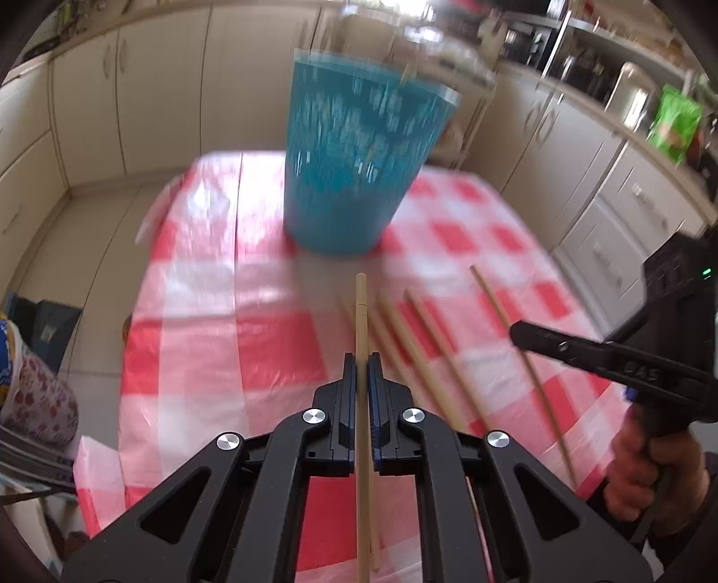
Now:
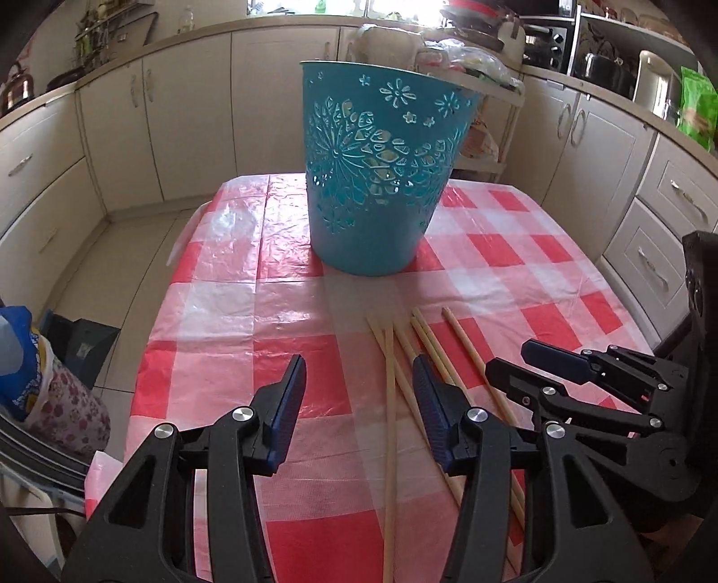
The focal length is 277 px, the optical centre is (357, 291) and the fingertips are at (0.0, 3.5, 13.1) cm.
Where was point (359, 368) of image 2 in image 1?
[333, 342]
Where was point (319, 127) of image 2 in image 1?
[305, 122]
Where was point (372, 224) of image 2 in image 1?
[346, 211]
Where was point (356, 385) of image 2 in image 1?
[330, 357]
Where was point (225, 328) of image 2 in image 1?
[208, 306]
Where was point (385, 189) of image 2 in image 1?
[362, 182]
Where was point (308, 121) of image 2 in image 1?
[294, 115]
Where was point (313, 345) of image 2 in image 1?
[290, 320]
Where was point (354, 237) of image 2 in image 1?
[328, 222]
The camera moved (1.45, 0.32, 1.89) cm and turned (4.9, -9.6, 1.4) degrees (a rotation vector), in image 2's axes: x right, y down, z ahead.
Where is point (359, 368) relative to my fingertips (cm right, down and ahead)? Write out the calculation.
In image 1: (333, 342)
Lens distortion: small
Corrected for the turn = (333, 342) rotated by (-4.9, 9.6, -1.4) degrees = (381, 367)
Shift in x = 381 - 359 = 22 px
Pixels from centre = 381 - 357 = 24 px
Depth = (focal length * move right - pixels from centre * move ahead) / shift = (277 * 1.45 - 24 * 1.89) / 22 = (401.65 - 45.36) / 22 = 356.29 / 22 = 16.2 cm
Right of the camera ≈ 0.2 cm
Down from the camera ≈ 4.7 cm
From the fingertips = (right, down, depth) - fingertips = (0.2, 4.7, 16.2) - (0.0, 3.5, 13.1) = (0.2, 1.2, 3.1) cm
Between the fingers? no
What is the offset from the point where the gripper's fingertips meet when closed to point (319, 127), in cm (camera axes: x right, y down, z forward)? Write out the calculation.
In image 1: (305, 122)
Lens distortion: too large to triangulate
Estimated depth ≈ 15.0 cm
Right of the camera ≈ -2.3 cm
Down from the camera ≈ -10.2 cm
From the fingertips = (right, down, depth) - fingertips = (-2.3, -10.2, 15.0) - (0.0, 3.5, 13.1) = (-2.3, -13.7, 1.9) cm
Between the fingers? no
